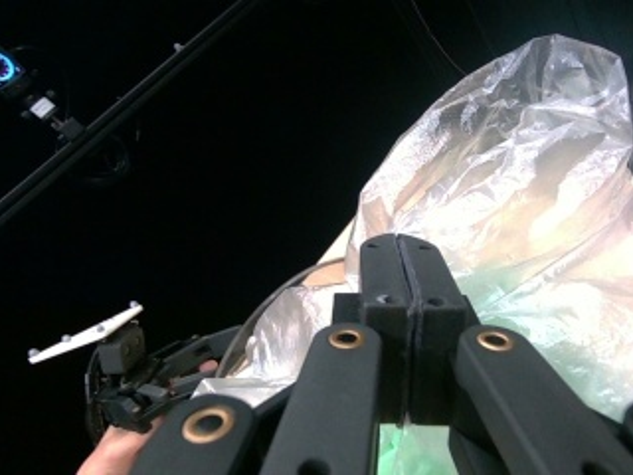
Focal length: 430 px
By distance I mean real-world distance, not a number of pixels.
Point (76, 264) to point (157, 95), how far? 43.1 cm
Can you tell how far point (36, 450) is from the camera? 102.4 cm
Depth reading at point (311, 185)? 130.5 cm
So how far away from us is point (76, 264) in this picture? 102.3 cm
